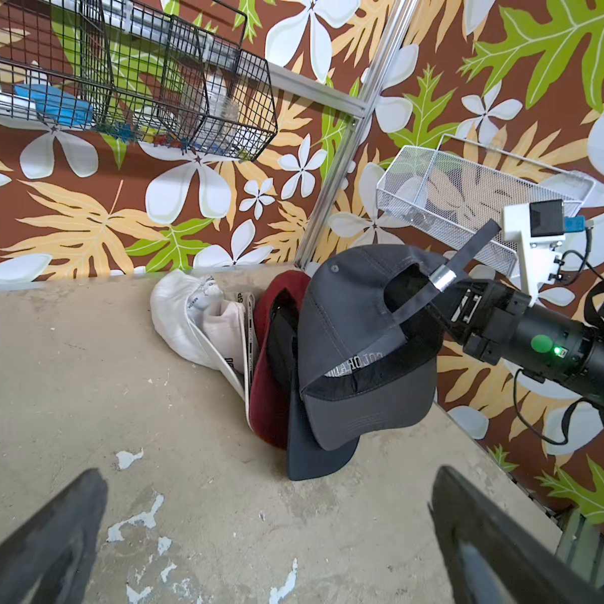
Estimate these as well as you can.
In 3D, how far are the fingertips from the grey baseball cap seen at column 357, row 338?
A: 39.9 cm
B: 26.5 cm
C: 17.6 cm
B
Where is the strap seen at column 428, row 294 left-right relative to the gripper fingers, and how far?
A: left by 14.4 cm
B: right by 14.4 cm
B
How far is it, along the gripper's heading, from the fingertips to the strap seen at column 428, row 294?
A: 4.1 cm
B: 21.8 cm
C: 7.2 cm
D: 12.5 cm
B
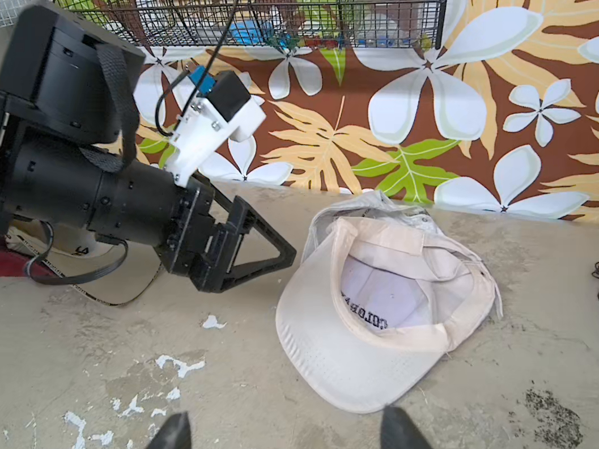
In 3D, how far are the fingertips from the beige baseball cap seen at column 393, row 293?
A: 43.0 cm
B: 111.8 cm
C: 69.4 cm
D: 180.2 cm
A
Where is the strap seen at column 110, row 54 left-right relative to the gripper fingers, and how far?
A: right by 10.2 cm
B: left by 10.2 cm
B
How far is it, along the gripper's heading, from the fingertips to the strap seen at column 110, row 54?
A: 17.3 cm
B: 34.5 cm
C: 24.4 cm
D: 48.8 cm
A
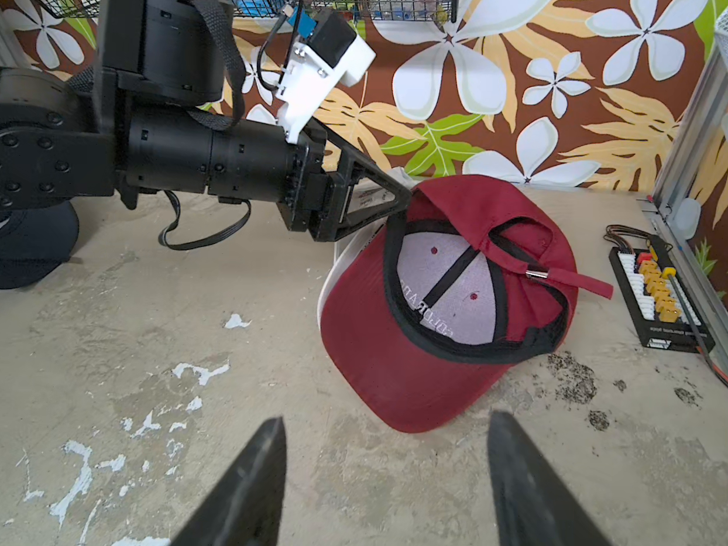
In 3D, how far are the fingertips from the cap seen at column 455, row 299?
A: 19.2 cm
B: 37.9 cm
B
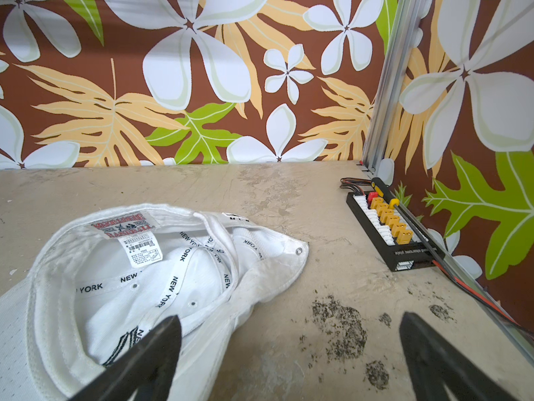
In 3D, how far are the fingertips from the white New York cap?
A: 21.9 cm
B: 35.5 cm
A
